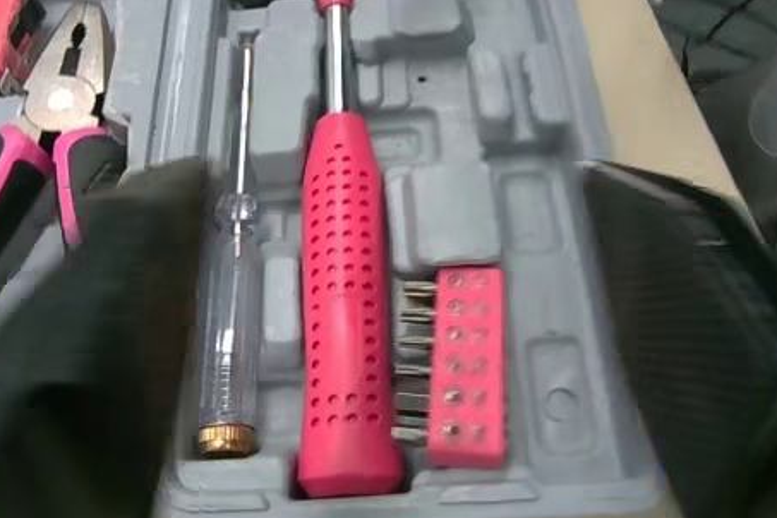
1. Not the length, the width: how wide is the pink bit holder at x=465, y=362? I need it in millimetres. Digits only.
17
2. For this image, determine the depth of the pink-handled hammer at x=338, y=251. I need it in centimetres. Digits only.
16.6
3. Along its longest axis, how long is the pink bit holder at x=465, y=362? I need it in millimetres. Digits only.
45
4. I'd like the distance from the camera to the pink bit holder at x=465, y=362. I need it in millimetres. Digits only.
152
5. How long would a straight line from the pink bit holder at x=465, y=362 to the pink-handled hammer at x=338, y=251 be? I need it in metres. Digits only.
0.041
